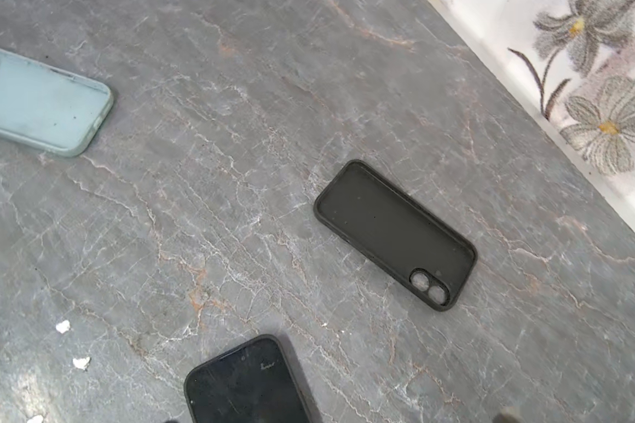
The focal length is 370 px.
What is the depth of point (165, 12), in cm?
40.5
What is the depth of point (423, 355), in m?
0.312
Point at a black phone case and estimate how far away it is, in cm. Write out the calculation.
Pixel: (367, 210)
Edges: (330, 181), (464, 284)
Span in pixels = √((464 − 330)² + (284 − 181)²) = 169 px
Physical span ≈ 15.3 cm
Distance = focal length × physical span ÷ span in pixels = 370 × 15.3 ÷ 169 = 33.5 cm
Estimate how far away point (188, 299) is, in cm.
29.8
